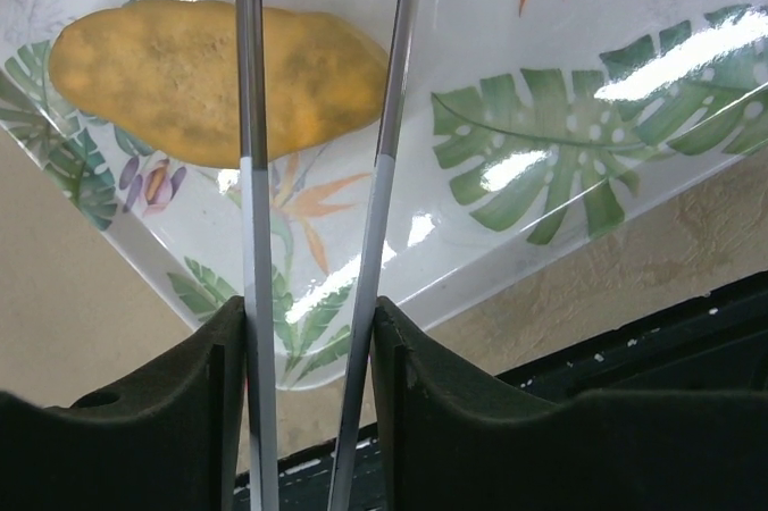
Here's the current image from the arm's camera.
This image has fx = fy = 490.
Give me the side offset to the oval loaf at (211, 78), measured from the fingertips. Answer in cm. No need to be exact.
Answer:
Around 4 centimetres left.
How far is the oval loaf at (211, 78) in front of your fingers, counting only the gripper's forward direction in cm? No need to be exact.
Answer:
Around 8 centimetres forward.
